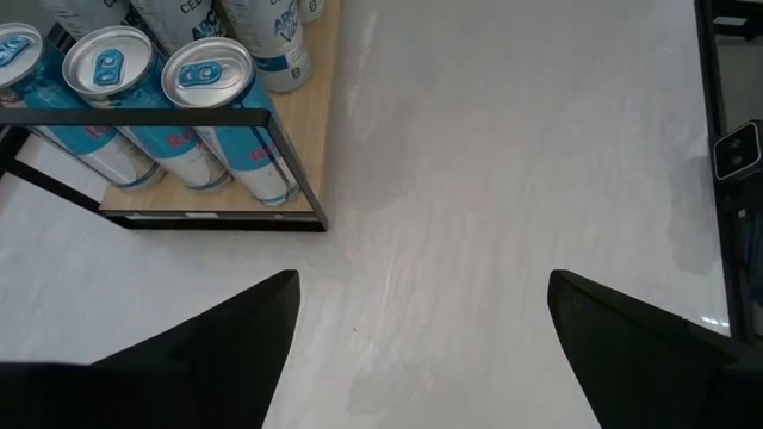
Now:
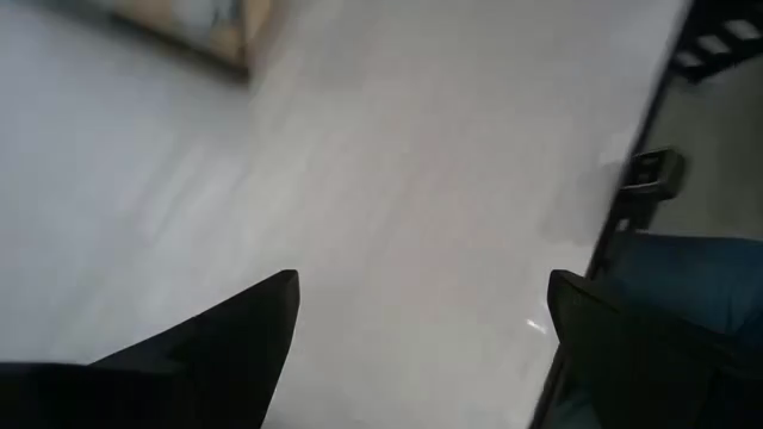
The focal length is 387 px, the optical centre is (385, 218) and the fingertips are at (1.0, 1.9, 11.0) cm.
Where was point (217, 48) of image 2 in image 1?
[297, 209]
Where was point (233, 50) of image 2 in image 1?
[308, 207]
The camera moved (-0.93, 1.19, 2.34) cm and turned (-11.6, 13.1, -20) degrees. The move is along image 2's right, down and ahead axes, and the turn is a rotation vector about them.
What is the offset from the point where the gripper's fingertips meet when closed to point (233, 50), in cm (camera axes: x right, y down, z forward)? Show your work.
Same point in image 1: (308, 207)
Lens distortion: small
With the camera's turn undone = (308, 207) rotated by (11.6, -13.1, 20) degrees = (231, 79)
Disparity in y = 79 - 50 = 29 px
Pixels from centre = 79 - 218 = -139 px
Depth = (focal length * move down - pixels from centre * move ahead) / disparity = (387 * 1.19 - (-139) * 2.34) / 29 = (460.53 - (-325.26)) / 29 = 785.79 / 29 = 27.1 cm
Right of the camera = (x - centre x) * depth / focal length = (233 - 385) * 27.1 / 387 = -10.6 cm
Down from the camera = (y - centre y) * depth / focal length = (50 - 218) * 27.1 / 387 = -11.8 cm
From the fingertips = (right, down, depth) - fingertips = (-10.6, -11.8, 27.1) - (1.0, 1.9, 11.0) = (-11.6, -13.7, 16.1) cm
If I closed now, would that point be between the fingertips? no
